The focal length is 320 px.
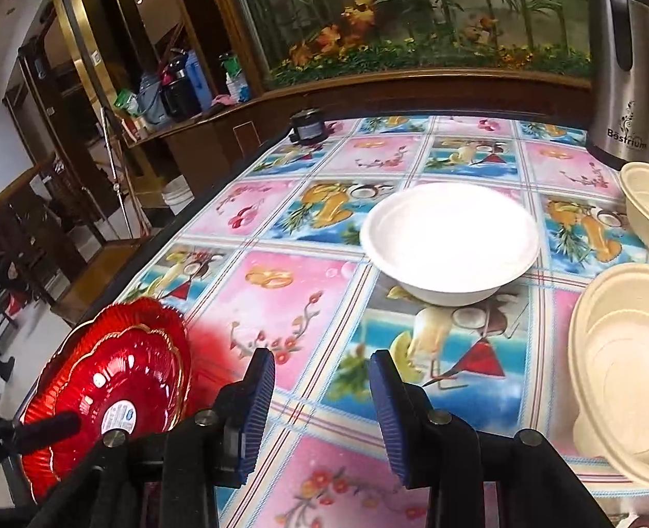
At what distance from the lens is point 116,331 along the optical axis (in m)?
0.247

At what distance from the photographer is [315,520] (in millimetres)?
131

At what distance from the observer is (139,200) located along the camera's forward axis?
215.9 centimetres

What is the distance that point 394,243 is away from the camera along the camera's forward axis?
25.1 centimetres

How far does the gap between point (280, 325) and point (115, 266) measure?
3.431 feet

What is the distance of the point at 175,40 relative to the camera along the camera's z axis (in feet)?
4.710

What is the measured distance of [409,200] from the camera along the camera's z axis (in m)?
0.258

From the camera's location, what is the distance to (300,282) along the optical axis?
0.280m

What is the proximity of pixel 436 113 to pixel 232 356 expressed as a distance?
541 mm

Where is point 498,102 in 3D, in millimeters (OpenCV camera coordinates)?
(644, -599, 936)

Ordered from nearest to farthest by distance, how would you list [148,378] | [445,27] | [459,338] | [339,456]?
[339,456] → [459,338] → [148,378] → [445,27]

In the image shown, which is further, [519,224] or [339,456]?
[519,224]

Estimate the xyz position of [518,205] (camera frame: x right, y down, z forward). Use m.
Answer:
(0.150, -0.046, 0.211)

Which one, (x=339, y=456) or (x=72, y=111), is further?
(x=72, y=111)

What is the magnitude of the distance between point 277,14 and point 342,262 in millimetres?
1397

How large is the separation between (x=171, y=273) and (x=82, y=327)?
130 mm

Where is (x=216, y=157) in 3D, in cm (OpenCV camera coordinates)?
(-54.5, -54.6, 148.7)

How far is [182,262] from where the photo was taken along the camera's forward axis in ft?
1.183

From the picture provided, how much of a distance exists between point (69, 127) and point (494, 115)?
393.3 centimetres

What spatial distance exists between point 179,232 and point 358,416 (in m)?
0.365

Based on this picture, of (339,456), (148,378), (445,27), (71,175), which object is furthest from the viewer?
(71,175)

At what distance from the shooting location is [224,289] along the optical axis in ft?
0.983
